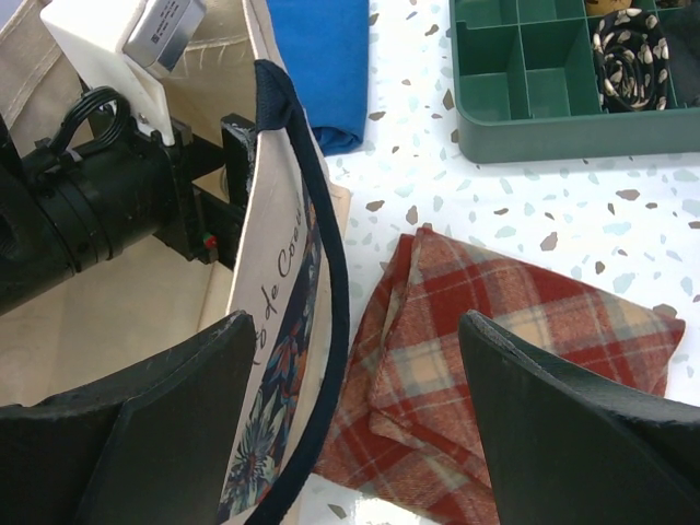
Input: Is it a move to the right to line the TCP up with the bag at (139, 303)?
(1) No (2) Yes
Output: (1) No
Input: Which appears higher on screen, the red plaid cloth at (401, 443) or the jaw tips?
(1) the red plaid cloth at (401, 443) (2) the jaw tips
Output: (2) the jaw tips
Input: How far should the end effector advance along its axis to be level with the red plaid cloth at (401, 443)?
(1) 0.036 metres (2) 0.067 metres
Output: (1) 0.036 metres
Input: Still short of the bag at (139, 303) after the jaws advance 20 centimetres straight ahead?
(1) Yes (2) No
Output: (2) No
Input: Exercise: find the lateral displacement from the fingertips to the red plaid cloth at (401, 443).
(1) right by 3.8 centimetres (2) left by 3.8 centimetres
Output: (1) right by 3.8 centimetres
